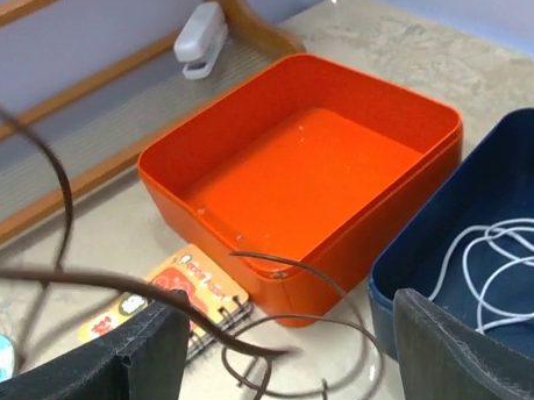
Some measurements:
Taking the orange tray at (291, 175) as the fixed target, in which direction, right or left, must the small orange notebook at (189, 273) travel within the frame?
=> right
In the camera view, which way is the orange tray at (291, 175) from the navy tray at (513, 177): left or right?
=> left
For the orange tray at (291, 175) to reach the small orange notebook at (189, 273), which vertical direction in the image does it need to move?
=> down
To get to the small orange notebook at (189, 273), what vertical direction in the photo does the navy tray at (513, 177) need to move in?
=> down
